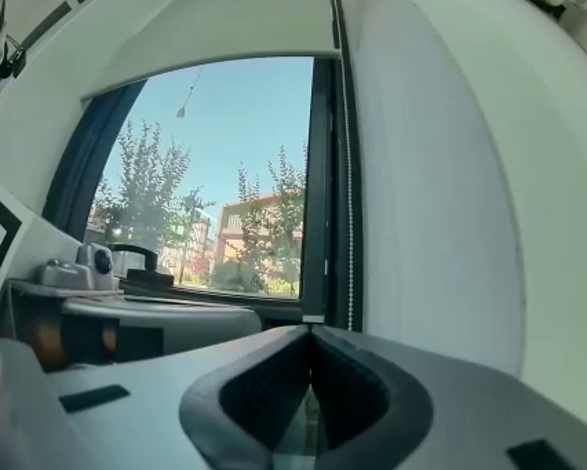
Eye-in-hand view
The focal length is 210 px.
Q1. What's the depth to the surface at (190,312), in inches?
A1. 3.6 in.

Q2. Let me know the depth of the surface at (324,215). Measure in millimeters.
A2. 333 mm.

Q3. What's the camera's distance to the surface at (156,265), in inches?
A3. 14.8 in.

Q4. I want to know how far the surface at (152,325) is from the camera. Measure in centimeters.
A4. 7.8 cm.

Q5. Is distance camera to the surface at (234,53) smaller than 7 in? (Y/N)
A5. N.

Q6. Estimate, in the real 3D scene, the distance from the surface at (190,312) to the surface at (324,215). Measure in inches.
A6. 10.6 in.

